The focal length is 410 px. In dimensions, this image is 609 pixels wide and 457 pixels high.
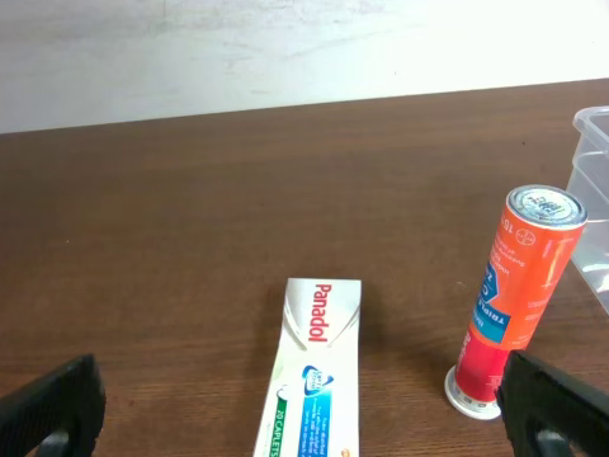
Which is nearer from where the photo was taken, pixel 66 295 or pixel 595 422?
pixel 595 422

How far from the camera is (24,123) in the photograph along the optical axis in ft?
1.961

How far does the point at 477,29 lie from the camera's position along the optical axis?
0.535 metres

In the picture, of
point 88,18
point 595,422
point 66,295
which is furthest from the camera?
point 88,18

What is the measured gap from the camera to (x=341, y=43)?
0.542m

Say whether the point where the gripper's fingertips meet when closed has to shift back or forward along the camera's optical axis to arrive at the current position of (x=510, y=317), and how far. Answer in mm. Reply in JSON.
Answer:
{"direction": "forward", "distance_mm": 82}

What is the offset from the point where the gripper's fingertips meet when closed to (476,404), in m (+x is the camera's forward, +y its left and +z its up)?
(0.129, -0.095, -0.062)

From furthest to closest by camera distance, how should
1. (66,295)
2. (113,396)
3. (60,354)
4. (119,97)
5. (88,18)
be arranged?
(119,97) > (88,18) > (66,295) > (60,354) > (113,396)

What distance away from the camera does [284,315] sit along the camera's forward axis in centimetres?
26.0

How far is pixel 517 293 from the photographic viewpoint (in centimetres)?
16.7

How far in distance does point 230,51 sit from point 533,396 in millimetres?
554

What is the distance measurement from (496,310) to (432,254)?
0.507 feet

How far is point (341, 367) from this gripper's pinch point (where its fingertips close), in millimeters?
141

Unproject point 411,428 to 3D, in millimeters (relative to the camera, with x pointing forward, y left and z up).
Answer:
(227, -59, -111)

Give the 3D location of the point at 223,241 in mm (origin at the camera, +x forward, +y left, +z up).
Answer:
(367, 71, -12)

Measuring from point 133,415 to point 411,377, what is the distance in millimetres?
170

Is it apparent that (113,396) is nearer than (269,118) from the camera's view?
Yes

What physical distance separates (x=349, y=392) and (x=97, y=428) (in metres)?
0.148

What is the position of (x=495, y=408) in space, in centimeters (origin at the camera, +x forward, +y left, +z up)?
(22.3, -10.5, -9.8)

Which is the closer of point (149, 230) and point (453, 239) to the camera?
point (453, 239)

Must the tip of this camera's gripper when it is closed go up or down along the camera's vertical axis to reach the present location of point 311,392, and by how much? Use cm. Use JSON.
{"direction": "down", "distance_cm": 5.3}

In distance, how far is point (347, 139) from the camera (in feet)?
1.640

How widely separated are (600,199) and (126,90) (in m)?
0.566

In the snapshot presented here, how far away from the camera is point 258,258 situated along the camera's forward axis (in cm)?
34.7

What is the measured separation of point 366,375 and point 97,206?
0.329 m

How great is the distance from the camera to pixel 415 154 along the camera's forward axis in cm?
45.9

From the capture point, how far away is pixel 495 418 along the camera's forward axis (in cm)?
22.7
